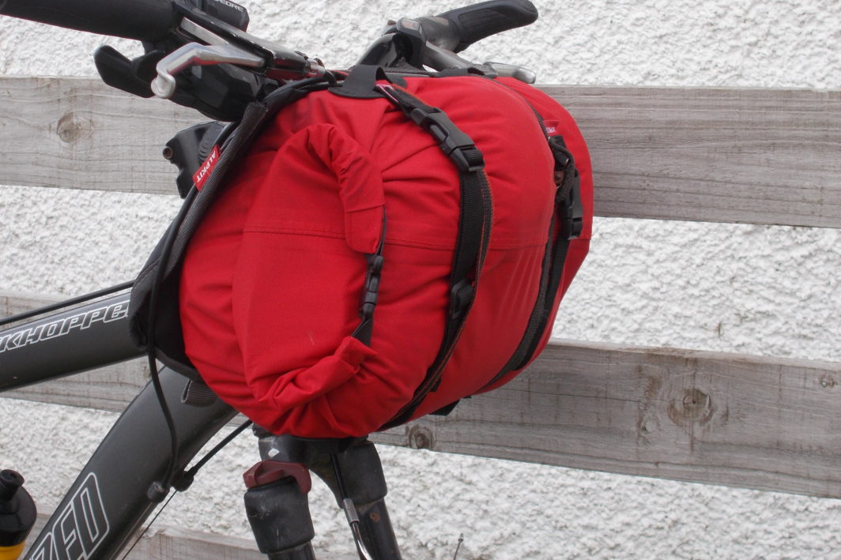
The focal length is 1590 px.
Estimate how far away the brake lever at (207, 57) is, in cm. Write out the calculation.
Opposite edges: (154, 94), (259, 57)
Real size ≈ 6.0 cm
Size in pixels = √((259 − 154)² + (94 − 57)²) = 111 px
Depth = focal length × real size / size in pixels = 1590 × 6.0 / 111 = 85.9 cm
